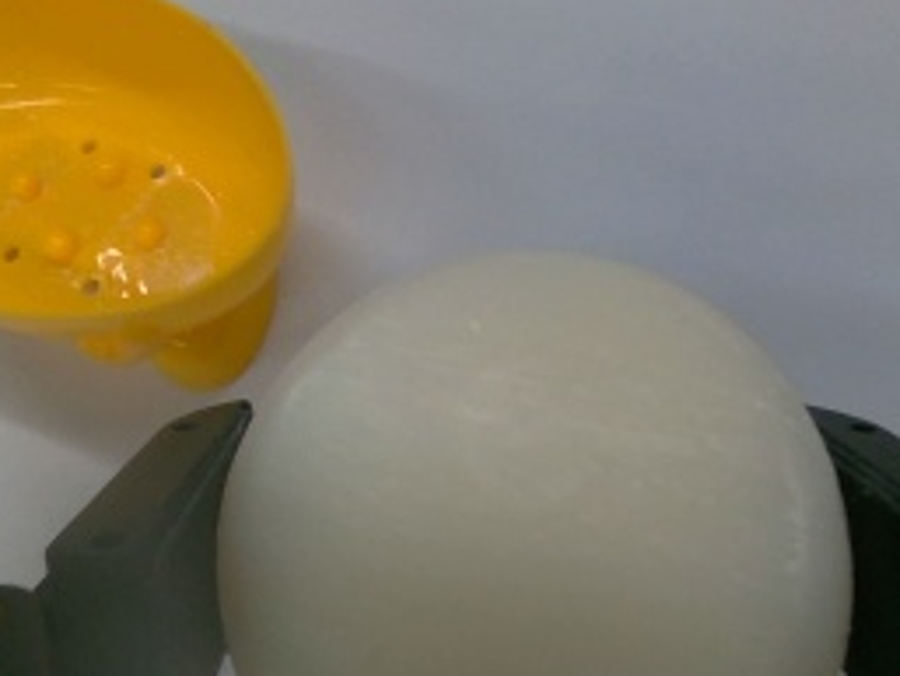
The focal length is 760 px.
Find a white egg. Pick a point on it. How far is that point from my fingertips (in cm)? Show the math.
Where the fingertips would meet: pixel (503, 446), depth ~ 11.2 cm
White egg: pixel (534, 569), depth ~ 7.1 cm
Forward = object depth - fingertip depth = 7.1 - 11.2 = -4.1 cm
Right of the fingertips ~ 0.0 cm
Down from the fingertips ~ 0.9 cm
Total distance = sqrt(forward**2 + right**2 + down**2) = sqrt((-4.1)**2 + 0.0**2 + 0.9**2) = 4.2 cm
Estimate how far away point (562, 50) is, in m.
0.203
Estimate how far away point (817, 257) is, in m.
0.177
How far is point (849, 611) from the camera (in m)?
0.078
